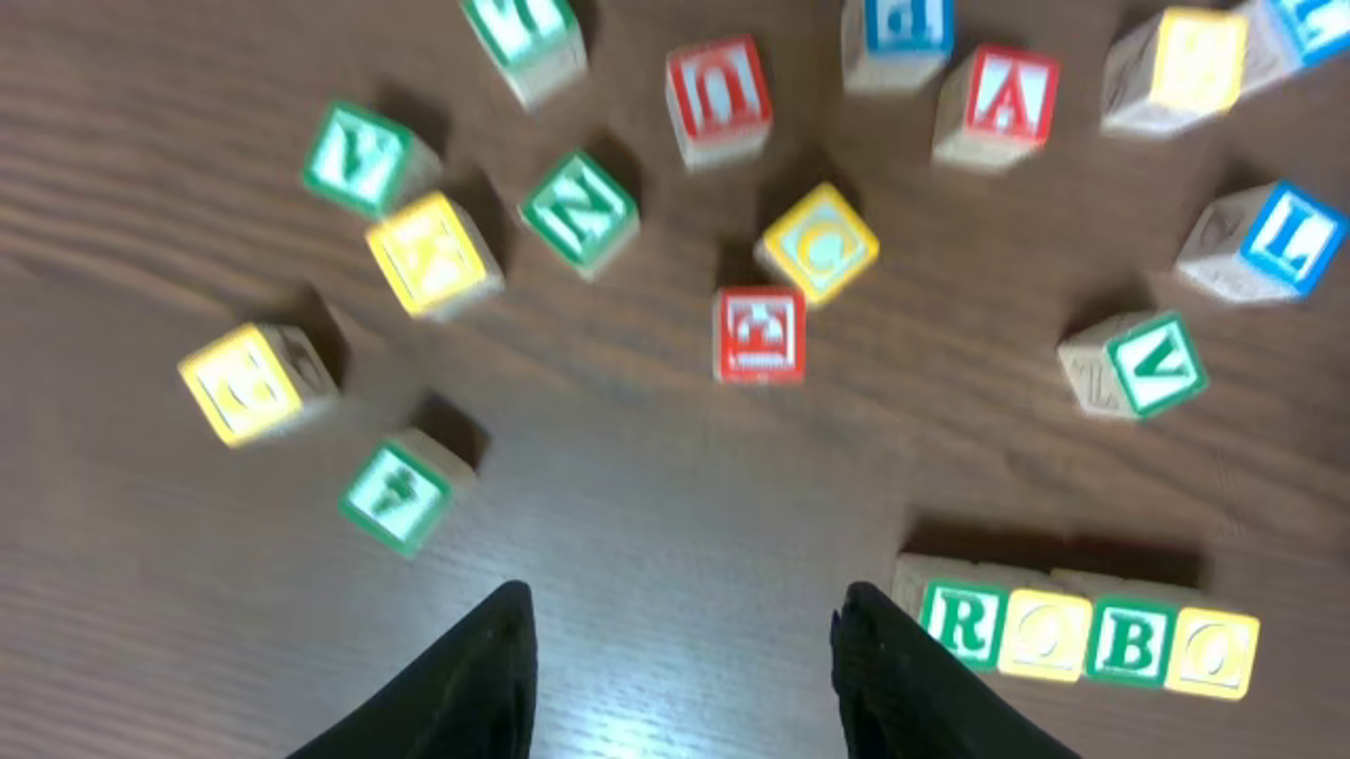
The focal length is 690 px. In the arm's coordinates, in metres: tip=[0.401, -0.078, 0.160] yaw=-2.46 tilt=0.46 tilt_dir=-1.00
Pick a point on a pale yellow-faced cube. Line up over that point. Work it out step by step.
Pale yellow-faced cube: at (429, 245)
Where the gripper would land: (653, 467)
Gap right in the picture ~ -0.076 m
Gap up in the picture ~ 0.078 m
Picture right, in the arm's axes = (cos(yaw), sin(yaw)) = (cos(-2.46), sin(-2.46)) = (-0.777, -0.630)
Picture up, in the arm's axes = (-sin(yaw), cos(yaw)) = (0.630, -0.777)
Move = gap right * picture right + gap up * picture up = -0.076 * (-0.777, -0.630) + 0.078 * (0.630, -0.777) = (0.108, -0.013) m
New position = tip + move = (0.401, -0.078) + (0.108, -0.013) = (0.509, -0.091) m
Distance to move = sqrt(0.108**2 + (-0.013)**2) = 0.109 m
Lined up before moving (within 0.02 m)? 0.109 >= 0.02, so no
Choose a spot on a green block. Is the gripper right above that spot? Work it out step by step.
Green block: at (1131, 623)
Where the gripper would land: (653, 467)
Gap right in the picture ~ 0.167 m
Gap up in the picture ~ -0.051 m
Picture right, in the arm's axes = (cos(yaw), sin(yaw)) = (cos(-2.46), sin(-2.46)) = (-0.777, -0.630)
Picture up, in the arm's axes = (-sin(yaw), cos(yaw)) = (0.630, -0.777)
Move = gap right * picture right + gap up * picture up = 0.167 * (-0.777, -0.630) + (-0.051) * (0.630, -0.777) = (-0.162, -0.066) m
New position = tip + move = (0.401, -0.078) + (-0.162, -0.066) = (0.239, -0.144) m
Distance to move = sqrt((-0.162)**2 + (-0.066)**2) = 0.175 m
Lined up (within 0.02 m)? 0.175 >= 0.02, so no
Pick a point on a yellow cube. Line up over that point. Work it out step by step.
Yellow cube: at (1216, 633)
Where the gripper would land: (653, 467)
Gap right in the picture ~ 0.198 m
Gap up in the picture ~ -0.055 m
Picture right, in the arm's axes = (cos(yaw), sin(yaw)) = (cos(-2.46), sin(-2.46)) = (-0.777, -0.630)
Picture up, in the arm's axes = (-sin(yaw), cos(yaw)) = (0.630, -0.777)
Move = gap right * picture right + gap up * picture up = 0.198 * (-0.777, -0.630) + (-0.055) * (0.630, -0.777) = (-0.188, -0.082) m
New position = tip + move = (0.401, -0.078) + (-0.188, -0.082) = (0.213, -0.160) m
Distance to move = sqrt((-0.188)**2 + (-0.082)**2) = 0.205 m
Lined up before moving (within 0.02 m)? 0.205 >= 0.02, so no
